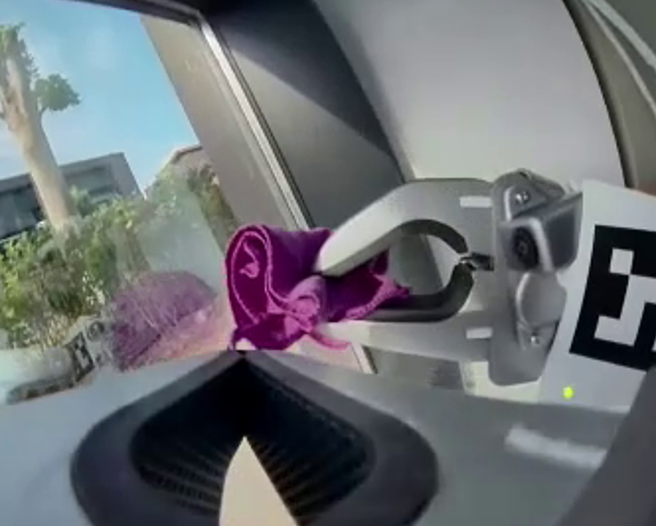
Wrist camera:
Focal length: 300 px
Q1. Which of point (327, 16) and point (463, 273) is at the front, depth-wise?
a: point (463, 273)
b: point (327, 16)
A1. a

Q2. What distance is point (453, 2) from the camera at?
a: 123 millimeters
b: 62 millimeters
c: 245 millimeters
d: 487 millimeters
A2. c

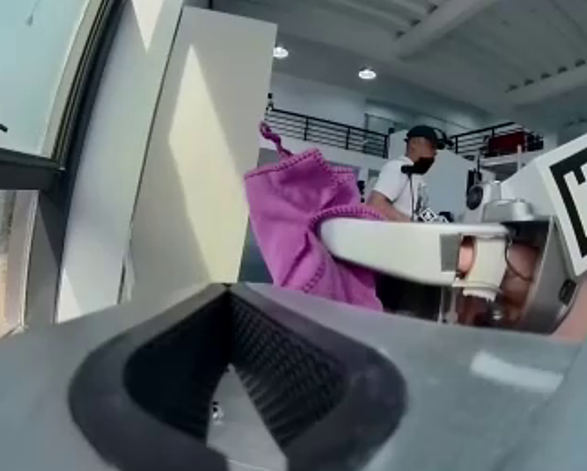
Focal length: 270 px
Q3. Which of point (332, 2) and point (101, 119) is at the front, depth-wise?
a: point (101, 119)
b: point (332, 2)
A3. a

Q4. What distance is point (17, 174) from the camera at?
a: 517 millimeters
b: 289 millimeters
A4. a

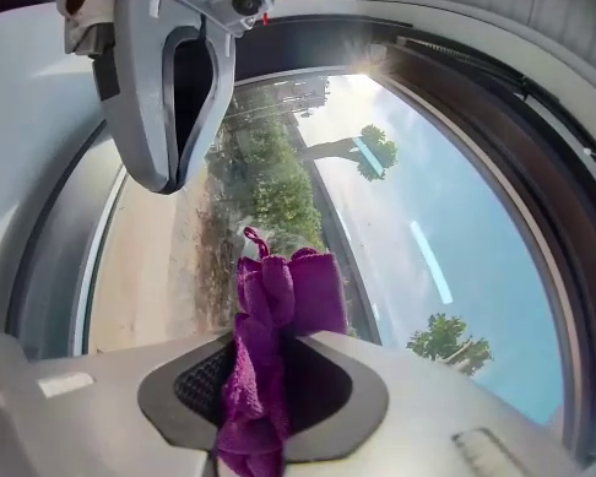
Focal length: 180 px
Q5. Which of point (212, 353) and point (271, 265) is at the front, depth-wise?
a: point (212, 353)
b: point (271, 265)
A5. a

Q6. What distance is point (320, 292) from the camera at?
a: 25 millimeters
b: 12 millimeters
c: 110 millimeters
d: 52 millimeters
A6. c

